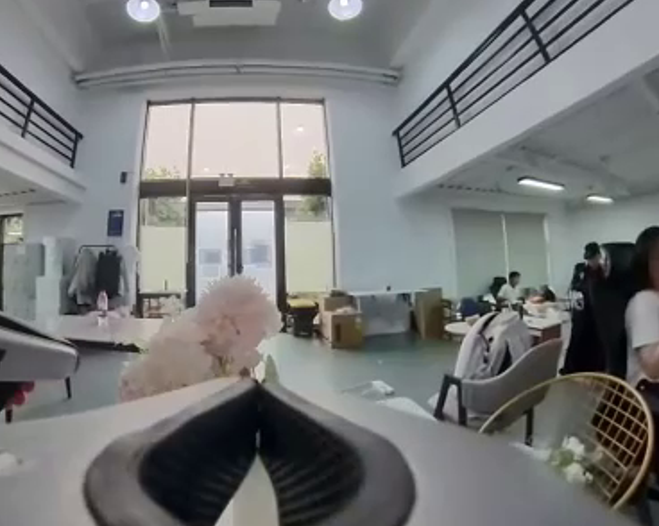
quick q: the point at (368, 115) under 7.5 ft from the cam?
No
quick q: the point at (70, 178) under 24 ft from the cam?
Yes
quick q: the point at (86, 263) under 4.6 ft from the cam?
No
